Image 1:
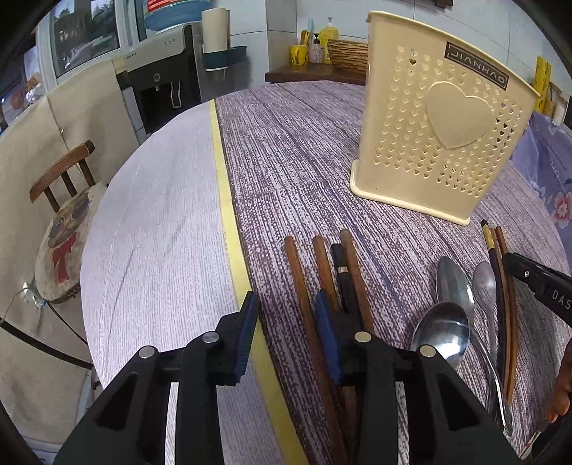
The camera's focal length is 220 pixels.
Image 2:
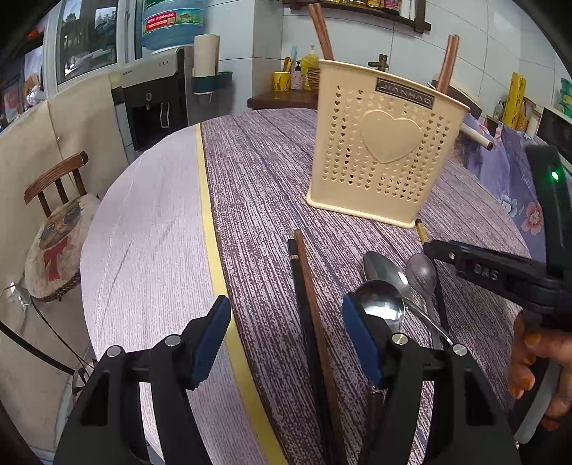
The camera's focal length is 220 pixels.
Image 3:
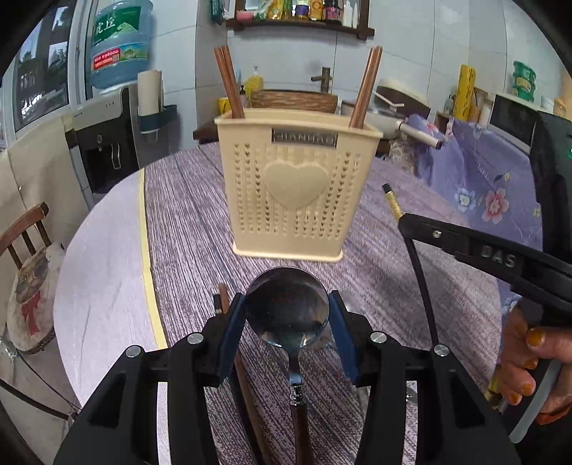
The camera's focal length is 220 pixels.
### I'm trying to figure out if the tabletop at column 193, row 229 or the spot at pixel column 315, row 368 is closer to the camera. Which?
The spot at pixel column 315, row 368 is closer.

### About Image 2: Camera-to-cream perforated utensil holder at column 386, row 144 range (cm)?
Around 16.7 centimeters.

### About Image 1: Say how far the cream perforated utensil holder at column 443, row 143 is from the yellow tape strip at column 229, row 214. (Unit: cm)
They're about 17.7 centimeters apart.

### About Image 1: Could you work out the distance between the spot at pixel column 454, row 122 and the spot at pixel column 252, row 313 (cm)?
Around 17.5 centimeters.

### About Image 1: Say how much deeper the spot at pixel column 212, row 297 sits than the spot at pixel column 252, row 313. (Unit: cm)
I'd say 3.0 centimeters.

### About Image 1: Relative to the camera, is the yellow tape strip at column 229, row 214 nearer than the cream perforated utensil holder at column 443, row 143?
no

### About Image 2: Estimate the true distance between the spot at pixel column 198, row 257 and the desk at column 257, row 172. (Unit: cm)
Close to 15.6 centimeters.

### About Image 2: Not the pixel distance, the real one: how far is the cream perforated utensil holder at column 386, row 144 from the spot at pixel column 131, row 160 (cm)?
The distance is about 102.2 centimeters.

